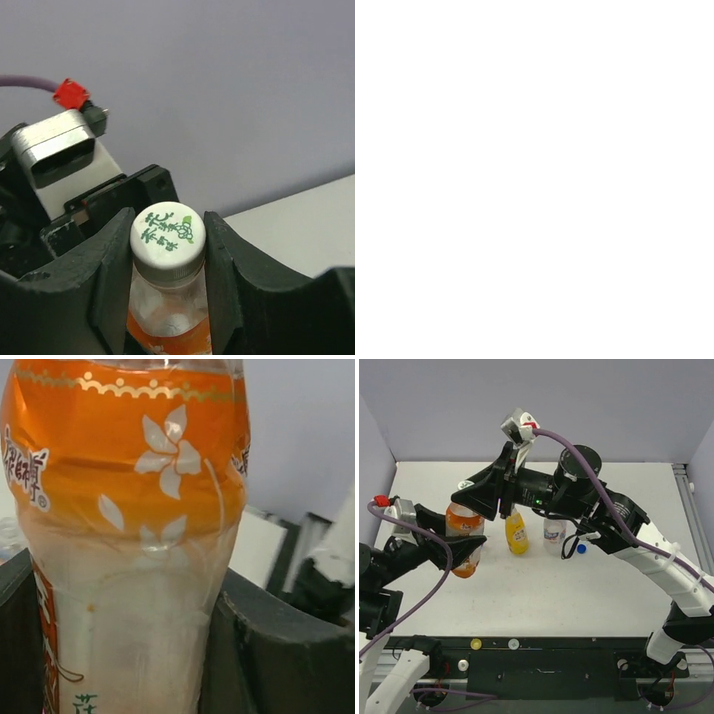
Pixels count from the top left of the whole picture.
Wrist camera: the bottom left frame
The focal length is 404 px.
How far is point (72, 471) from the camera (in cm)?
6.6
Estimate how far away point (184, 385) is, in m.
0.065
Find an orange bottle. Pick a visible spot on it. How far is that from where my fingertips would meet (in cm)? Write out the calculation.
Where the fingertips would meet: pixel (122, 541), depth ≈ 14.9 cm
Orange bottle: pixel (127, 481), depth ≈ 6.5 cm
Ahead = object depth − fingertip depth = 6.5 − 14.9 = -8.4 cm
Right of the fingertips ≈ 0.4 cm
Down from the fingertips ≈ -1.9 cm
Total distance = √(ahead² + right² + down²) = √((-8.4)² + 0.4² + (-1.9)²) = 8.6 cm
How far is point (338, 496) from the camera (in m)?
0.840
